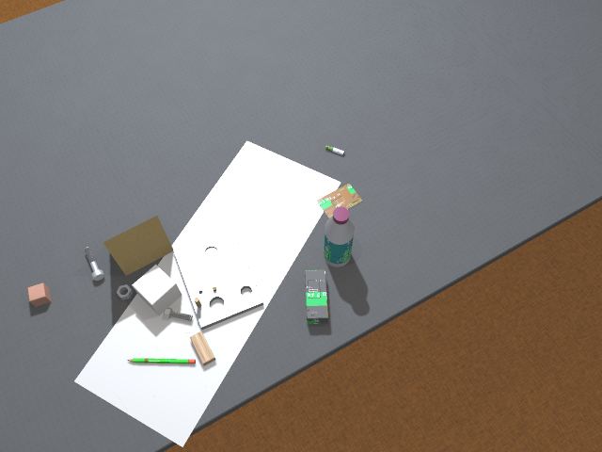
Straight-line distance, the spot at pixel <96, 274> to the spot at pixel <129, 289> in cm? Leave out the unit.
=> 7.5
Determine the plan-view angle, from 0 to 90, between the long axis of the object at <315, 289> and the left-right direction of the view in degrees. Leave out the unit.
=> 88
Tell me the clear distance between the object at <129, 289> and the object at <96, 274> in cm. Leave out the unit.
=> 4.4
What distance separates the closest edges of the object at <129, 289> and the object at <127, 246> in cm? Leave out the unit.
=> 2.6
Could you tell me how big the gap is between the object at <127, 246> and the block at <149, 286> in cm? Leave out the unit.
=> 4.0
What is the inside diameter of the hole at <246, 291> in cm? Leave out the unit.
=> 2.3
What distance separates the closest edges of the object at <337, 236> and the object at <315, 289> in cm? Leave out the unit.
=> 2.7
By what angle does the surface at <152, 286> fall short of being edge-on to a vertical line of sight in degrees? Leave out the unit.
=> 90
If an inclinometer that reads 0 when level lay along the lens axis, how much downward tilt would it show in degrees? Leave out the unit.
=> 62
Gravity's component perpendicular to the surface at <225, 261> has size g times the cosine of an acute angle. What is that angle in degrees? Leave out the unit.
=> 0
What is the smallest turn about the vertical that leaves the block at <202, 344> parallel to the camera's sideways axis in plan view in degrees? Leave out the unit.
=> 60
